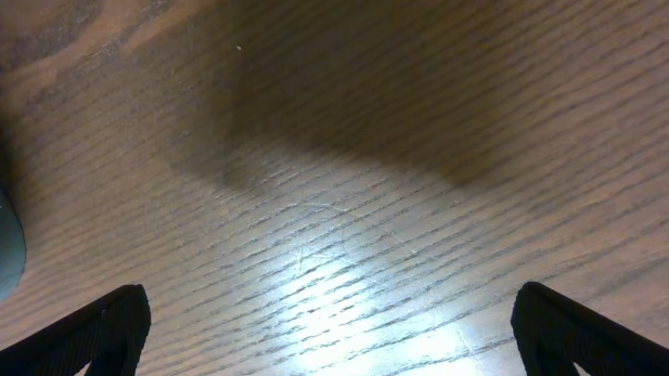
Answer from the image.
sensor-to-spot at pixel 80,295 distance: 15.7 cm
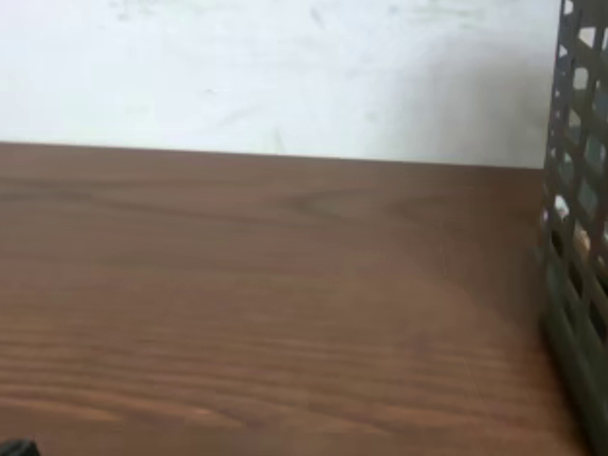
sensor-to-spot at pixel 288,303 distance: 41.7 cm
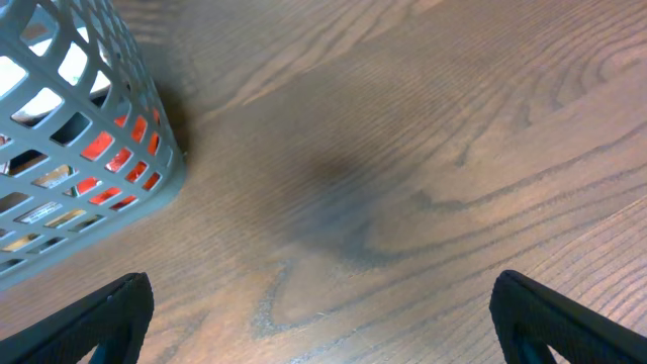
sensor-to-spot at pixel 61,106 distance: 18.0 cm
